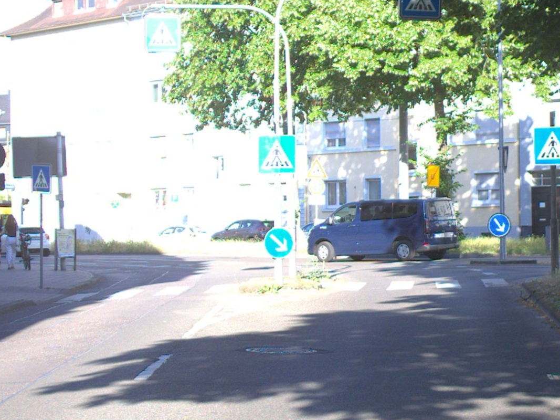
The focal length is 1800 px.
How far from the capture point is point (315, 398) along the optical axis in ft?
48.1

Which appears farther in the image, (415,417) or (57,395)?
(57,395)

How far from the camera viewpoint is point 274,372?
16904 millimetres

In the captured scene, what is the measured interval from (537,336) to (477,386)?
21.8 ft

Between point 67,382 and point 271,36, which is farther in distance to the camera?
point 271,36

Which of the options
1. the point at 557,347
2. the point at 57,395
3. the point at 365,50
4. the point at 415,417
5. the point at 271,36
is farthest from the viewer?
the point at 271,36

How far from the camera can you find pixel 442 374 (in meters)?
17.1

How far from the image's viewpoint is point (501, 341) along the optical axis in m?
21.6

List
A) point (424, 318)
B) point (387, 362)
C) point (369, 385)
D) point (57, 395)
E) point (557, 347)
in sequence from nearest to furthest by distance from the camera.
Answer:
point (57, 395)
point (369, 385)
point (387, 362)
point (557, 347)
point (424, 318)

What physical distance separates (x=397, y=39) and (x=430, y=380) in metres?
43.6

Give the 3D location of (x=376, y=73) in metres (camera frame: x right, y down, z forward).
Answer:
(3.19, -4.51, 59.79)

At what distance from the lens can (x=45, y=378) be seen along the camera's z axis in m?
16.7

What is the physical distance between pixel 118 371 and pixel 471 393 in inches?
143

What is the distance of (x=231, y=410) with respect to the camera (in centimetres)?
1369

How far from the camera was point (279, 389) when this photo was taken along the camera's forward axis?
15.5m

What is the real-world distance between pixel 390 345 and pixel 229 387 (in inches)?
212

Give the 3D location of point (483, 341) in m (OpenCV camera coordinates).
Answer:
(2.42, 1.55, 21.31)

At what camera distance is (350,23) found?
195ft

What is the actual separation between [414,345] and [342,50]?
42.3 meters

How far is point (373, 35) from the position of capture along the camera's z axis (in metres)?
59.6

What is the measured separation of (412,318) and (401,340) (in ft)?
16.1

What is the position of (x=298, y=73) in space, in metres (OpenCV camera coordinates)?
(0.66, -4.89, 64.99)

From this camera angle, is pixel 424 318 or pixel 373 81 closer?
pixel 424 318
